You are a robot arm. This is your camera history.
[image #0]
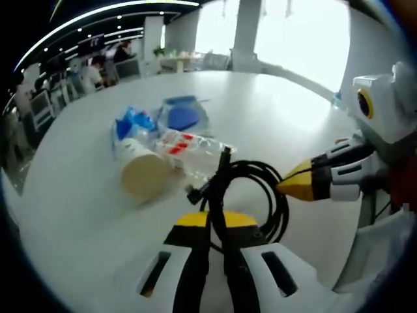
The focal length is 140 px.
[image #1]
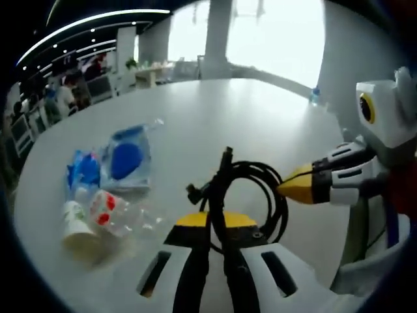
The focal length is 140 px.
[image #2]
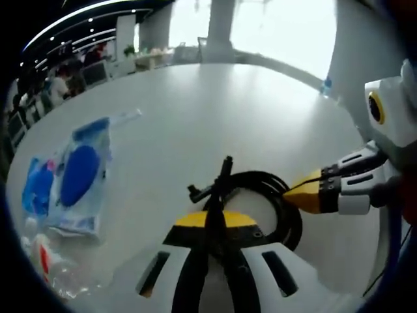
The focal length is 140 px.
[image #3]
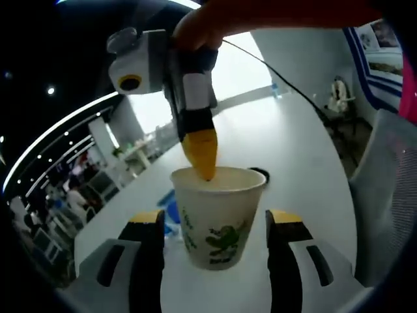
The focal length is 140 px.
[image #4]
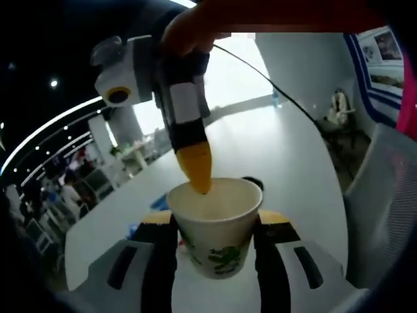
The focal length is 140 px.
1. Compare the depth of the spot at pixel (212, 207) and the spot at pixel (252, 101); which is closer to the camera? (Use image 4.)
spot at pixel (212, 207)
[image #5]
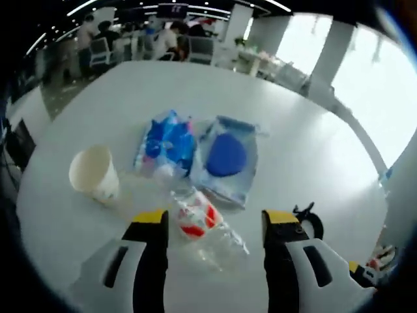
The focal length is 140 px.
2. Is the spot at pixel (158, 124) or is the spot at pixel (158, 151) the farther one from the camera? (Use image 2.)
spot at pixel (158, 124)
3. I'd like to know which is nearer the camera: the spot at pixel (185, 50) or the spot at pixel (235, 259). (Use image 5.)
spot at pixel (235, 259)
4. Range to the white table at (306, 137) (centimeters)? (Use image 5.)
44.5
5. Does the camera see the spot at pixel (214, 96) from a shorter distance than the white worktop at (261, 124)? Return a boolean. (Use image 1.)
false
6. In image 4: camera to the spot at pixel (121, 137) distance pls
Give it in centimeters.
490.0
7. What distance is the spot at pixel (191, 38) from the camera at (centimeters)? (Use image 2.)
244.3
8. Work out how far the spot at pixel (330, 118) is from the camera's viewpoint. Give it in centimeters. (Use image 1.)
80.1
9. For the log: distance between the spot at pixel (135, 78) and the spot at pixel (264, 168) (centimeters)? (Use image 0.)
227.6
